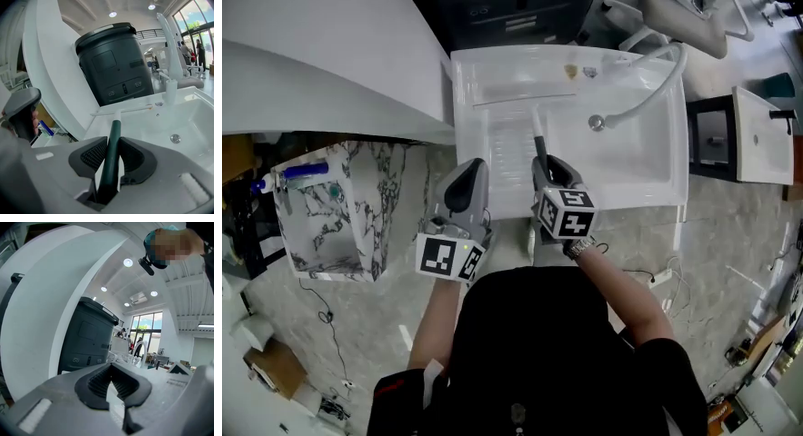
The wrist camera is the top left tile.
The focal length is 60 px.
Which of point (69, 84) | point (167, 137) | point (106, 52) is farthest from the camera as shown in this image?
point (106, 52)

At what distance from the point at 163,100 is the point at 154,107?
7.1cm

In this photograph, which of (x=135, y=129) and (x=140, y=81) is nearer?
(x=135, y=129)

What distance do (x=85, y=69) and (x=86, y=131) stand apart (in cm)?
44.7

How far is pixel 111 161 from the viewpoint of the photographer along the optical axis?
0.249ft

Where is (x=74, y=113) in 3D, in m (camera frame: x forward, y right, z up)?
(0.291, -0.159, -0.033)

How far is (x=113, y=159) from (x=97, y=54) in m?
0.53

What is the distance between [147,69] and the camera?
39.8 cm

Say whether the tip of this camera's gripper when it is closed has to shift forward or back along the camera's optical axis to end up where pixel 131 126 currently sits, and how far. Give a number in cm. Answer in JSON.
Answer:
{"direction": "forward", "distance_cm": 13.8}

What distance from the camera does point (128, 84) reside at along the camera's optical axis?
1.464 feet

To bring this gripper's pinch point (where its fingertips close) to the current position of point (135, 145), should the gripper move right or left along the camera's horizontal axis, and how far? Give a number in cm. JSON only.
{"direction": "right", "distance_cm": 3.0}

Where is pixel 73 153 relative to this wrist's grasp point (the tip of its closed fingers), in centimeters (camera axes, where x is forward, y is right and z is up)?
(-5.5, -4.1, 0.4)

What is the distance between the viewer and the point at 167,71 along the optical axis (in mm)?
407

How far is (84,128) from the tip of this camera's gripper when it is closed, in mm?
260

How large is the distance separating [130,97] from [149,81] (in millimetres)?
216

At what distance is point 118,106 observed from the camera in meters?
0.38

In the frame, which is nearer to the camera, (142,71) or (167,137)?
(167,137)

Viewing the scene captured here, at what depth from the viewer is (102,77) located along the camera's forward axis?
44.1 cm

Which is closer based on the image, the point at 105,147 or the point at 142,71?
the point at 105,147

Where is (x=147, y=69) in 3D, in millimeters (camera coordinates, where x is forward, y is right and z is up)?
(403, 324, 303)

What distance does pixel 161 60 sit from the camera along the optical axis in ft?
1.81

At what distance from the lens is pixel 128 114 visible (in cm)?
30.3

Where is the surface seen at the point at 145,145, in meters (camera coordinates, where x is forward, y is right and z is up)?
(0.063, 0.047, -0.050)

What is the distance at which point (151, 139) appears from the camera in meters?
0.17

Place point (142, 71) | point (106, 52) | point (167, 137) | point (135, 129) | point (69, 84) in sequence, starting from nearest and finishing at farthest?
point (167, 137) → point (135, 129) → point (69, 84) → point (106, 52) → point (142, 71)

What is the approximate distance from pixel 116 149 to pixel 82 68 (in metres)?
0.58

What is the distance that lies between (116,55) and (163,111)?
44.4cm
